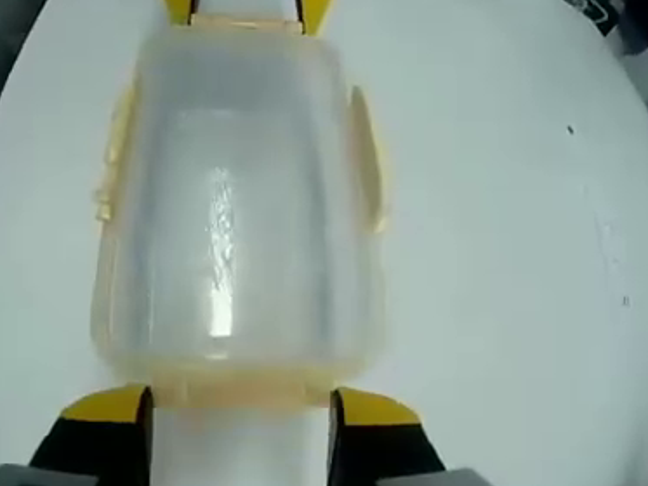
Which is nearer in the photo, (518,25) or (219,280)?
(219,280)

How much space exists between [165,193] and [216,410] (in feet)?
0.399

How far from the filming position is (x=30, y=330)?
0.499ft

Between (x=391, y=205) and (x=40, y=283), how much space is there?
0.749 feet

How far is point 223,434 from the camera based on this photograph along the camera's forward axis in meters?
0.173

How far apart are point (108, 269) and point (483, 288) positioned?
0.249m

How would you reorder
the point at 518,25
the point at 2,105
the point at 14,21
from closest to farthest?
the point at 2,105, the point at 14,21, the point at 518,25

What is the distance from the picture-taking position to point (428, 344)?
22.6cm

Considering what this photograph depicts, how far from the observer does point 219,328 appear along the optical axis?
0.161 meters

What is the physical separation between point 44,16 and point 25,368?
0.307 meters

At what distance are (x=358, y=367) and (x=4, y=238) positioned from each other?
0.228 meters

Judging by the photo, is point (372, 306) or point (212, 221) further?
point (372, 306)

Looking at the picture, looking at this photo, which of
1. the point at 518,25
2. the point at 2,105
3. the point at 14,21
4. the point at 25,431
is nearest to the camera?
the point at 25,431

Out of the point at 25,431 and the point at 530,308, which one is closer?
the point at 25,431

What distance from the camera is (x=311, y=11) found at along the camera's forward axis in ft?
0.559

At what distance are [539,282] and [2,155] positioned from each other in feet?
1.395

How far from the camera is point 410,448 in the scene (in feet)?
0.253

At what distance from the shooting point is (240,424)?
0.583ft

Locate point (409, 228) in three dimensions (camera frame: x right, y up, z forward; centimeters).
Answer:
(5.9, 0.9, 24.7)

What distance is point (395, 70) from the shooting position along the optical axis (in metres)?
0.300

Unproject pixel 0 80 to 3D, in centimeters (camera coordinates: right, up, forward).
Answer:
(-28.0, 14.5, 20.7)

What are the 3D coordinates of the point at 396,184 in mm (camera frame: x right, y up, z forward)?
(53, 40, 256)

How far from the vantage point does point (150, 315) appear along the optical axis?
155mm
